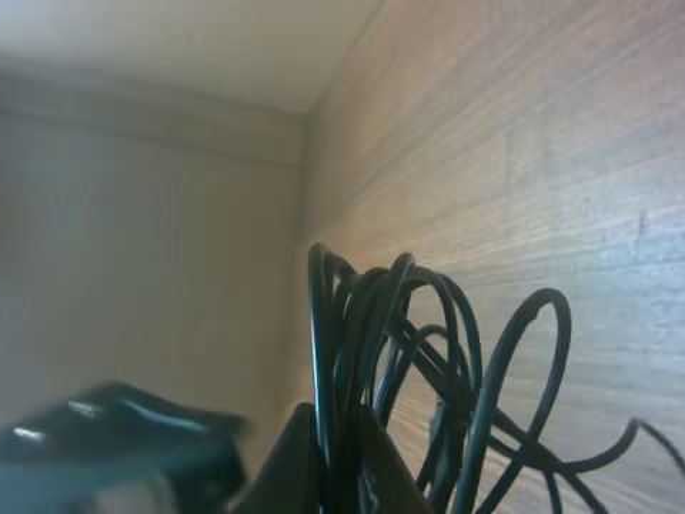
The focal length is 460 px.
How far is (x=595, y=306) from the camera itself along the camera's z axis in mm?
262

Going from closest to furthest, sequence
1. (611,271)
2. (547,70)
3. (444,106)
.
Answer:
(611,271), (547,70), (444,106)

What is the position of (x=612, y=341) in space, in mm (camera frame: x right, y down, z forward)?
(146, 46, 249)

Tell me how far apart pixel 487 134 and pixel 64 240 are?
2.506ft

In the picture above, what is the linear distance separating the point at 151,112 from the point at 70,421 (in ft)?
2.77

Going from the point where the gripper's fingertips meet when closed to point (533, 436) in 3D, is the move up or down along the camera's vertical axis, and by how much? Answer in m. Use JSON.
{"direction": "down", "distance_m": 0.077}

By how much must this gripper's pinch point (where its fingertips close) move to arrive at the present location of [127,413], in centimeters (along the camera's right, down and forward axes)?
(-7.3, 2.0, 6.4)

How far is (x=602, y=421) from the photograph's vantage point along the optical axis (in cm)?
24.9

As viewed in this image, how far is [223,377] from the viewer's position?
867 mm

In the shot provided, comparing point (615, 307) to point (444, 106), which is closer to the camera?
point (615, 307)

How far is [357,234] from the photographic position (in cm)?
62.5

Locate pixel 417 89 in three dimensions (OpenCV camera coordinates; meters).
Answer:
(0.081, -0.182, 0.503)

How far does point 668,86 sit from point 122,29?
75.1cm

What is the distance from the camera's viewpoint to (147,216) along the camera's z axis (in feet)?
2.82

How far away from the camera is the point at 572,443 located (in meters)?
0.27

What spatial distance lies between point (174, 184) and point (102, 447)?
80.5cm

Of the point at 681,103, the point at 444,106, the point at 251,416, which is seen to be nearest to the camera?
the point at 681,103

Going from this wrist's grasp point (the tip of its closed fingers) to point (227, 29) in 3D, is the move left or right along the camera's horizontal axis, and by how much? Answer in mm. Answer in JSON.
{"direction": "left", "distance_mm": 175}

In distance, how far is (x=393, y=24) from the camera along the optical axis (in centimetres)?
59.0

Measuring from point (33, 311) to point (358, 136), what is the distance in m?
0.64

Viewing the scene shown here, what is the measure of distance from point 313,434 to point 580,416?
0.24 meters

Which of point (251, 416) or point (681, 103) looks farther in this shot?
point (251, 416)

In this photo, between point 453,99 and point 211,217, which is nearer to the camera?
point 453,99

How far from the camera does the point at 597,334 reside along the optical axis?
0.850 ft

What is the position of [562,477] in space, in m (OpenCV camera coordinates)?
(0.128, 0.128, 0.269)

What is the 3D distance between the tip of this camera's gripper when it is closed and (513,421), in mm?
254

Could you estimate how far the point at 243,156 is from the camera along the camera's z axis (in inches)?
36.06
